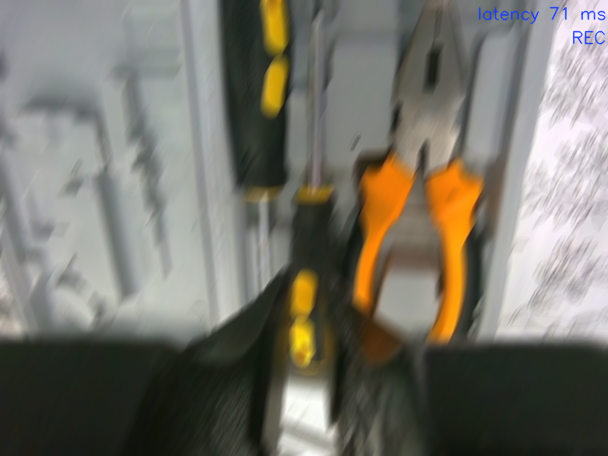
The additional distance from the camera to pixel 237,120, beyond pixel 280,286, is 3.1 centimetres.
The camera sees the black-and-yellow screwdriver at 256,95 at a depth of 14.6 centimetres.
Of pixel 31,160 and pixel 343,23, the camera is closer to pixel 343,23.
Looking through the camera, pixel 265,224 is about 17.4 centimetres away.
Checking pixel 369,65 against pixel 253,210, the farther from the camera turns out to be pixel 253,210.
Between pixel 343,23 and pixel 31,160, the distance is 17.3 centimetres.
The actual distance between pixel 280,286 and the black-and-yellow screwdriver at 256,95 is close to 7.6 centimetres.
